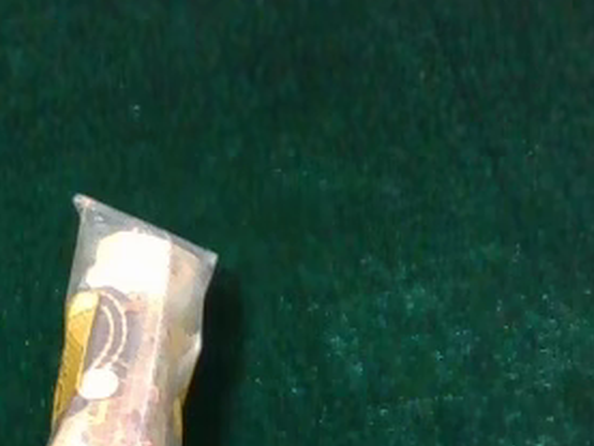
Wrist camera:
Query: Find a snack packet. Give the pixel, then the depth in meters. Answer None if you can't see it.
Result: (x=121, y=384), 0.41 m
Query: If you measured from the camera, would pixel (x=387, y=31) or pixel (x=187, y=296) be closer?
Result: pixel (x=187, y=296)
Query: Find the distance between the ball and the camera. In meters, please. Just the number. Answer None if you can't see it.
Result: None
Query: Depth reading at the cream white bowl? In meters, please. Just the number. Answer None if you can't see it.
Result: None
